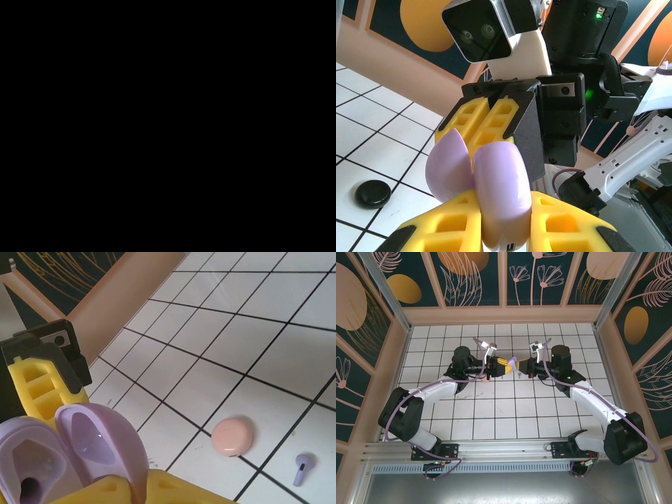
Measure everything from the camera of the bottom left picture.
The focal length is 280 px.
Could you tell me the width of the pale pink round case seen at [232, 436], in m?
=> Approximately 0.050m
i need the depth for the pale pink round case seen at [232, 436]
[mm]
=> Approximately 335mm
